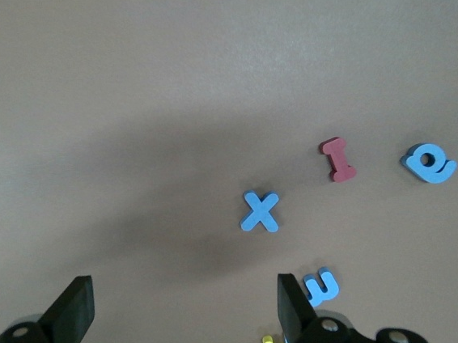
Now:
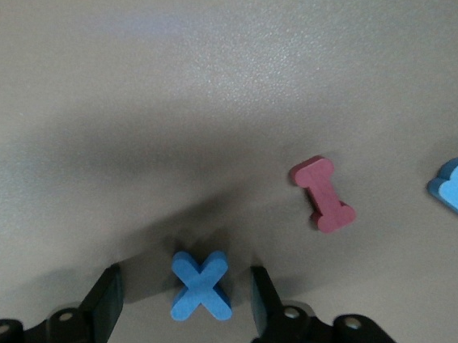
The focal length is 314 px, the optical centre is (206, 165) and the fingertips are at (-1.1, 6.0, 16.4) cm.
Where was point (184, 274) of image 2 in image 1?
[252, 201]
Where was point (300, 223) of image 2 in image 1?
[323, 176]
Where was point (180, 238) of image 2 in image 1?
[249, 180]
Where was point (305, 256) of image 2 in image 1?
[324, 196]
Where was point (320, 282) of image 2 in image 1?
[333, 215]
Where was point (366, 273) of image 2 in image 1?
[360, 210]
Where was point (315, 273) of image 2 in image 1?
[330, 207]
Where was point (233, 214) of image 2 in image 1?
[283, 169]
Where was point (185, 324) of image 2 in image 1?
[248, 235]
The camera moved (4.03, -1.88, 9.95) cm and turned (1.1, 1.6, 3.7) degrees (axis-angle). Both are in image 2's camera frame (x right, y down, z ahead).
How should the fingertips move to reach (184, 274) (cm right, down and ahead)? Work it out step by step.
In image 1: (252, 201)
Lens distortion: small
With the camera's turn undone = (252, 201) rotated by (-1.1, -1.6, -3.7) degrees = (246, 204)
Disparity in y = 204 - 274 = -70 px
Pixels from centre = 204 - 165 = 39 px
Depth = (focal length * move down - pixels from centre * move ahead) / disparity = (314 * (-1.88) - 39 * 9.95) / (-70) = (-590.32 - 388.05) / (-70) = -978.37 / (-70) = 14.0 cm
Right of the camera = (x - centre x) * depth / focal length = (184 - 206) * 14.0 / 314 = -1.0 cm
Down from the camera = (y - centre y) * depth / focal length = (274 - 165) * 14.0 / 314 = 4.9 cm
From the fingertips = (right, down, depth) - fingertips = (-1.0, 4.9, 14.0) - (-1.1, 6.0, 16.4) = (0.1, -1.1, -2.4) cm
Is that point where the fingertips would close? maybe
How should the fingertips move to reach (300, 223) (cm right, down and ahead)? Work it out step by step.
In image 1: (323, 176)
Lens distortion: small
With the camera's turn undone = (323, 176) rotated by (-1.1, -1.6, -3.7) degrees = (314, 175)
Disparity in y = 175 - 223 = -48 px
Pixels from centre = 175 - 165 = 10 px
Depth = (focal length * move down - pixels from centre * move ahead) / disparity = (314 * (-1.88) - 10 * 9.95) / (-48) = (-590.32 - 99.5) / (-48) = -689.82 / (-48) = 14.4 cm
Right of the camera = (x - centre x) * depth / focal length = (300 - 206) * 14.4 / 314 = 4.3 cm
Down from the camera = (y - centre y) * depth / focal length = (223 - 165) * 14.4 / 314 = 2.7 cm
From the fingertips = (right, down, depth) - fingertips = (4.3, 2.7, 14.4) - (-1.1, 6.0, 16.4) = (5.4, -3.3, -2.0) cm
Is that point where the fingertips would close? no
